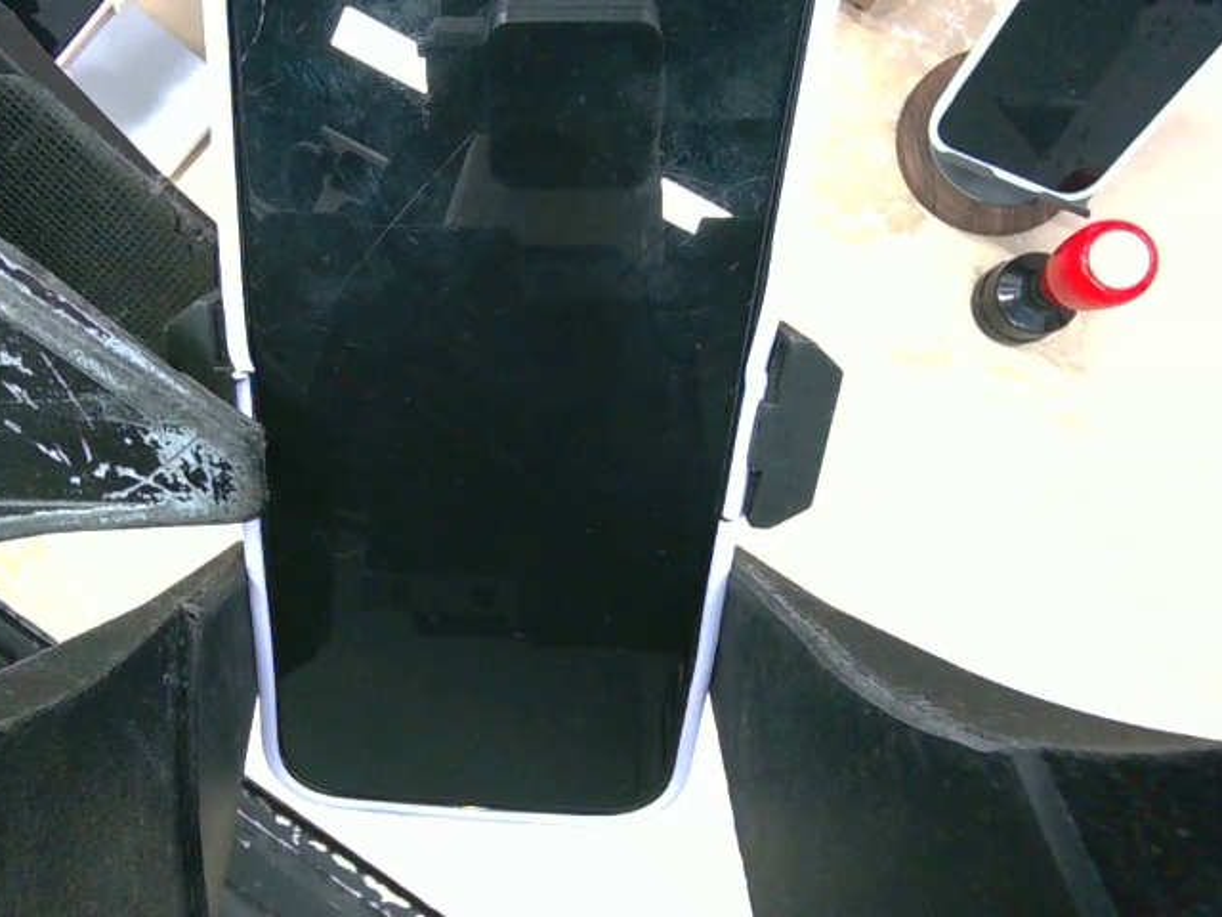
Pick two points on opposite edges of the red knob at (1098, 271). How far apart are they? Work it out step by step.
Actual size ~ 3.4 cm
Opposite edges: (1090, 226), (1106, 308)
Apparent size = sqrt((1106 - 1090)**2 + (308 - 226)**2) = 84 px
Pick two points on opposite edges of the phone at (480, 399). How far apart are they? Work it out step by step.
Actual size ~ 7.1 cm
Opposite edges: (240, 387), (751, 414)
Apparent size = sqrt((751 - 240)**2 + (414 - 387)**2) = 512 px
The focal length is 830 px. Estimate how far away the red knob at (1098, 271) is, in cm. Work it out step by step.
Distance = focal length * actual size / apparent size = 830 * 3.4 / 84 = 33.6 cm
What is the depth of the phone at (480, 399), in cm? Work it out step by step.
Distance = focal length * actual size / apparent size = 830 * 7.1 / 512 = 11.5 cm
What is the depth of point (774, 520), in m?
0.12
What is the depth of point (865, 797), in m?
0.08
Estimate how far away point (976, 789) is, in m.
0.06
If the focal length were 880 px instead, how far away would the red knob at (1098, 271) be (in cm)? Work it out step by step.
Distance = focal length * actual size / apparent size = 880 * 3.4 / 84 = 35.6 cm
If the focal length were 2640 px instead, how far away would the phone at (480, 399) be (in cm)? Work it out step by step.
Distance = focal length * actual size / apparent size = 2640 * 7.1 / 512 = 36.6 cm
